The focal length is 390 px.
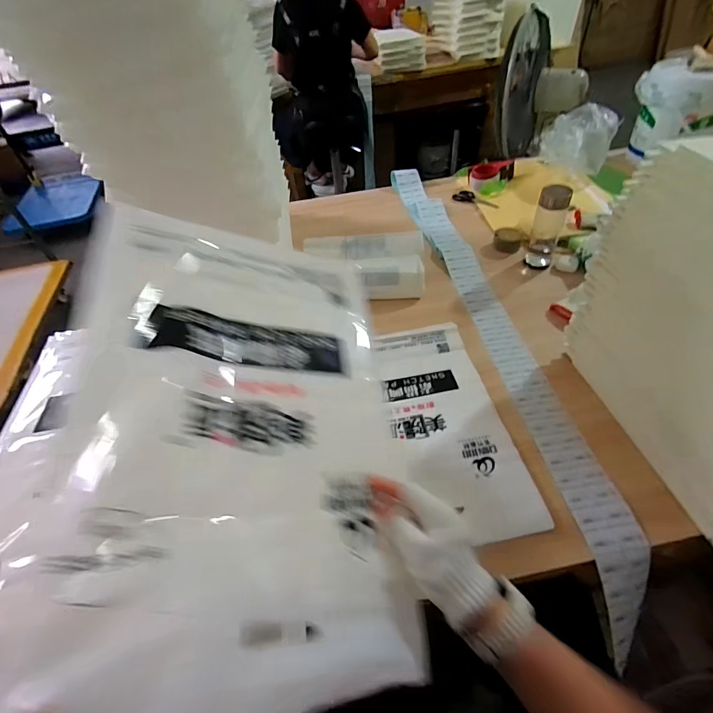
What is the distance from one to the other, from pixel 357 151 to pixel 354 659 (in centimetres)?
231.9

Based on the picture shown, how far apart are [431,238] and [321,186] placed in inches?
66.54

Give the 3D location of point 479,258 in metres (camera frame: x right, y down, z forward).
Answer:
(0.315, -0.251, 1.009)

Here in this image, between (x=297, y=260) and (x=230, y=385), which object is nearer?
(x=230, y=385)

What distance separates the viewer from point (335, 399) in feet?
1.334

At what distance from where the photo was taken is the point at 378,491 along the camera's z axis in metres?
0.368

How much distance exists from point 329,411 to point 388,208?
103.4 centimetres

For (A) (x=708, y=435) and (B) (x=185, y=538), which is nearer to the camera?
(B) (x=185, y=538)

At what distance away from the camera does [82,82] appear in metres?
0.608

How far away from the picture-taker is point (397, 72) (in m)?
2.230

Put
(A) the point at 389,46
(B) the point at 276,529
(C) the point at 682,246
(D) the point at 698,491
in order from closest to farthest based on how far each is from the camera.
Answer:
(B) the point at 276,529, (C) the point at 682,246, (D) the point at 698,491, (A) the point at 389,46

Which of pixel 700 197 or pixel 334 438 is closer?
pixel 334 438

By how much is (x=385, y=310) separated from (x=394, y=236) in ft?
0.657

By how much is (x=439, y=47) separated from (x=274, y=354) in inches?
105.41

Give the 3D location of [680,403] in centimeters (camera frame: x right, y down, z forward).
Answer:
(43.3, 6.4, 52.7)

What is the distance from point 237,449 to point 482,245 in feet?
2.947

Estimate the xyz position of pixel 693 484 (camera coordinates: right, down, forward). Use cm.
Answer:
(45.8, 17.4, 53.6)

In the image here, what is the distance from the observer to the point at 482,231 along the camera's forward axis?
106.6 centimetres

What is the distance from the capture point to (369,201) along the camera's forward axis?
4.161ft

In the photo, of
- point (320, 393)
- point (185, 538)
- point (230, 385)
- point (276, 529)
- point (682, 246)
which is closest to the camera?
point (185, 538)

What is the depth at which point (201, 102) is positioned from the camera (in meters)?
0.646

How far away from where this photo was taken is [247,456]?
329 millimetres

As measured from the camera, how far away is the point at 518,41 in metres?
1.207
